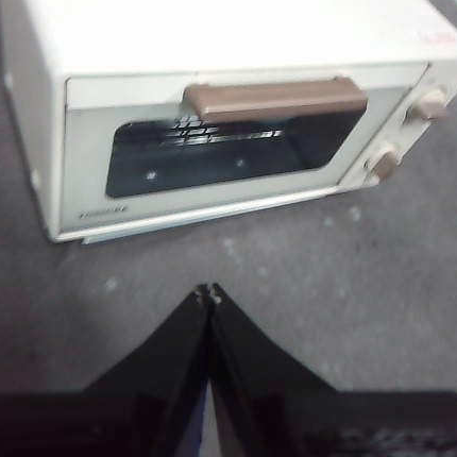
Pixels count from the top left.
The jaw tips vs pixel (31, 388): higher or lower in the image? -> Higher.
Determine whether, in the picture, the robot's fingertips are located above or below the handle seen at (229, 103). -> Below.
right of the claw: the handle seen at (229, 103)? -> Yes.
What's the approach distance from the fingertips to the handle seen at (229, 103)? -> 0.202 meters.
